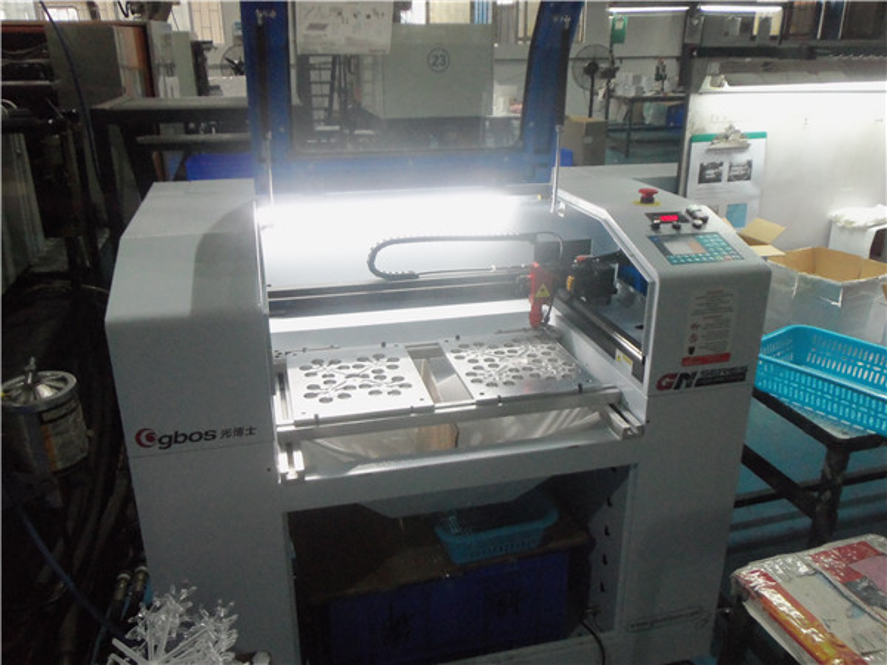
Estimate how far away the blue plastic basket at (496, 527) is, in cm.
167.3
